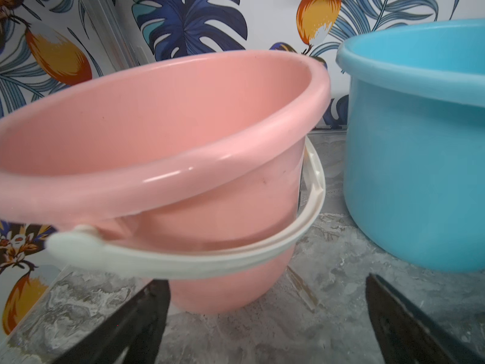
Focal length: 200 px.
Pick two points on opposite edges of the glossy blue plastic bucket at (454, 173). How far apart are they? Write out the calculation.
True size ~ 24.0 cm
Edge pixels: (449, 21), (461, 271)
Size in pixels = sqrt((461 - 449)**2 + (271 - 21)**2) = 250 px
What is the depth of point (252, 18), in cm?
37.2
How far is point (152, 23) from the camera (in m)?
0.393
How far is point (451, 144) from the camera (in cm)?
12.2
